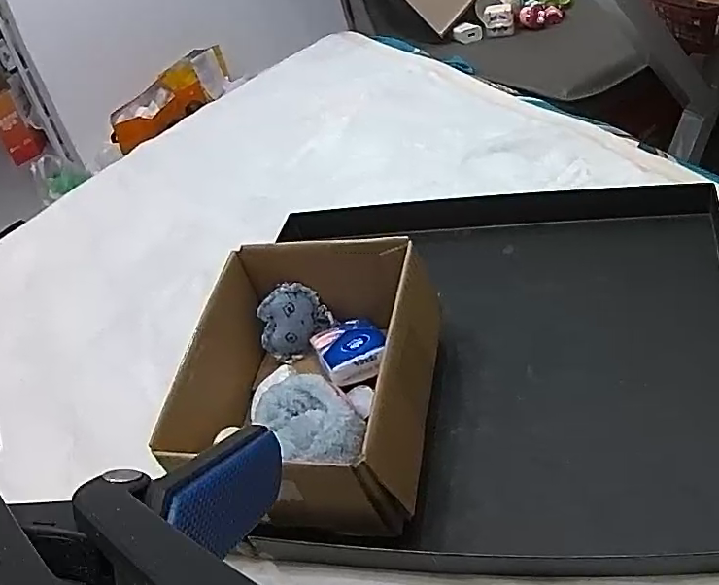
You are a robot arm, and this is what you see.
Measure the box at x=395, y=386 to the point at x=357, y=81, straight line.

62.8 cm

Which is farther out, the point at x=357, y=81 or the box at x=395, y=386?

The point at x=357, y=81

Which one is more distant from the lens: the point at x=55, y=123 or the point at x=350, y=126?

The point at x=55, y=123

